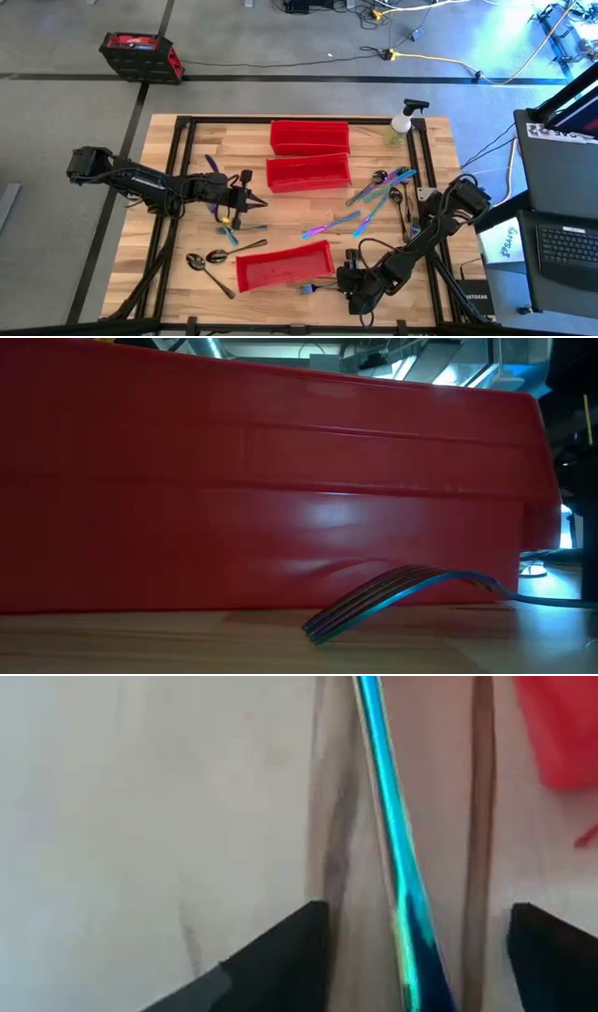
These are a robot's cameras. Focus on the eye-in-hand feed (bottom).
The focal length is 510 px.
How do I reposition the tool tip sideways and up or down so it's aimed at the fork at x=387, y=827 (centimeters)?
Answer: left 0.8, then up 2.0
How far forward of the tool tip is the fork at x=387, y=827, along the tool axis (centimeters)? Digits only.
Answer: 0.6
